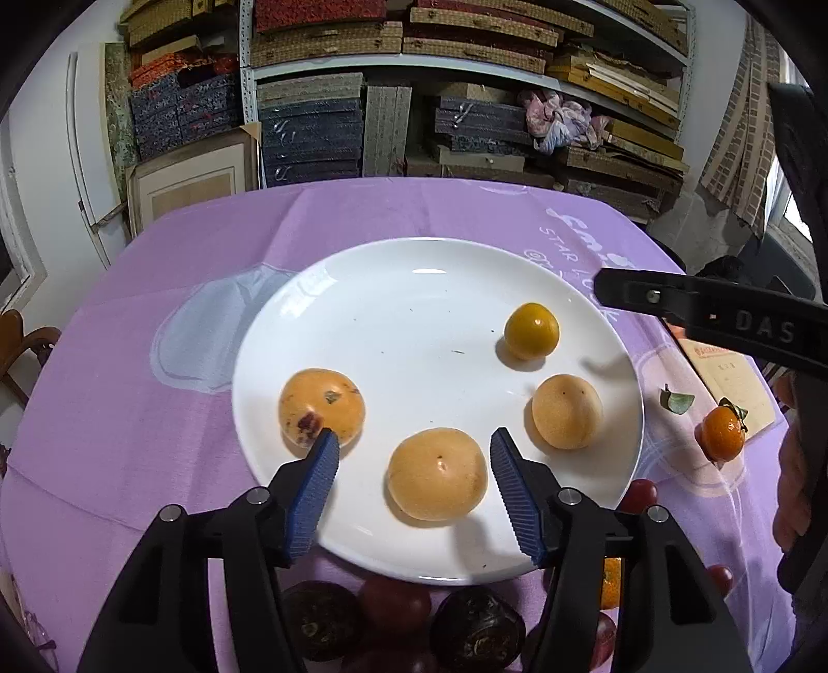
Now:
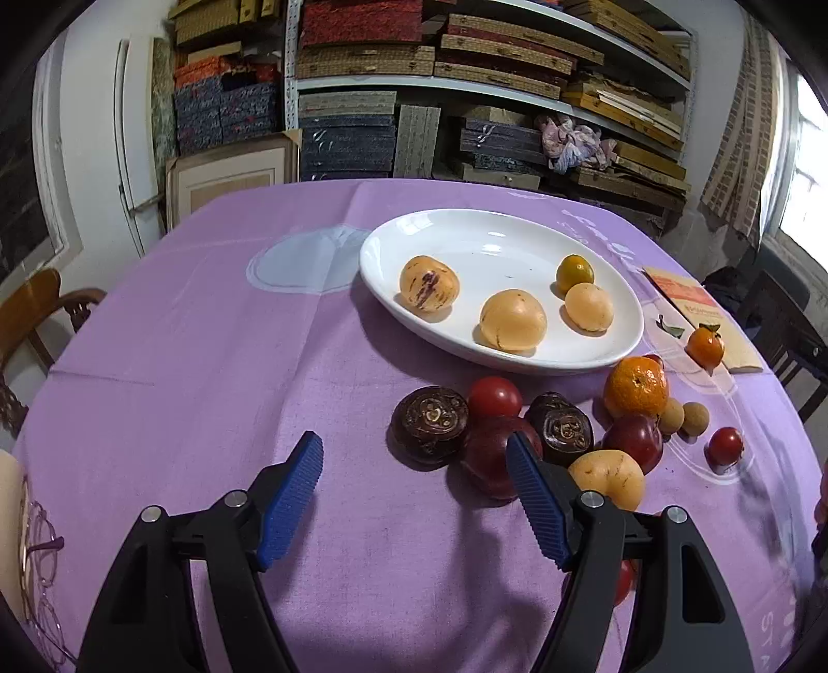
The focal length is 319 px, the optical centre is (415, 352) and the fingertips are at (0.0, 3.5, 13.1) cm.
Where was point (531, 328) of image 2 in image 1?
[457, 500]
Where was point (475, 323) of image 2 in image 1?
[385, 474]
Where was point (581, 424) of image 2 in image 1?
[508, 634]
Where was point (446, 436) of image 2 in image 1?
[325, 651]
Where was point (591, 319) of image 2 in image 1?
[558, 431]
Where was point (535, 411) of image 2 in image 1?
[446, 620]
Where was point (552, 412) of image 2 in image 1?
[466, 629]
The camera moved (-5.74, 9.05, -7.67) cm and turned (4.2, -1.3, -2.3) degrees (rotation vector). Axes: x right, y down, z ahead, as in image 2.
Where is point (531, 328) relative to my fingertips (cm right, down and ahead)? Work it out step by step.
Same point in image 1: (457, 500)
Lens distortion: small
With the camera's turn undone = (457, 500) rotated by (-4.2, 1.3, 2.3) degrees = (459, 532)
Disparity in y = 532 − 328 = 204 px
Pixels from centre = 532 − 352 = 180 px
Depth = (focal length × move down − pixels from centre × move ahead) / disparity = (319 × 9.05 − 180 × (-7.67)) / 204 = (2886.95 − (-1380.6)) / 204 = 4267.55 / 204 = 20.9 cm
Right of the camera ≈ 8.0 cm
Down from the camera ≈ -1.6 cm
From the fingertips = (right, down, depth) − fingertips = (8.0, -1.6, 20.9) − (0.0, 3.5, 13.1) = (8.0, -5.1, 7.8) cm
If I closed now, would that point be between the fingertips? no
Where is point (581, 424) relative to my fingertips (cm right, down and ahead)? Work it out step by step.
Same point in image 1: (508, 634)
Lens distortion: too large to triangulate
Depth ≈ 16.1 cm
Right of the camera ≈ 9.5 cm
Down from the camera ≈ 4.1 cm
From the fingertips = (right, down, depth) − fingertips = (9.5, 4.1, 16.1) − (0.0, 3.5, 13.1) = (9.5, 0.6, 3.0) cm
If I closed now, would that point be between the fingertips? no
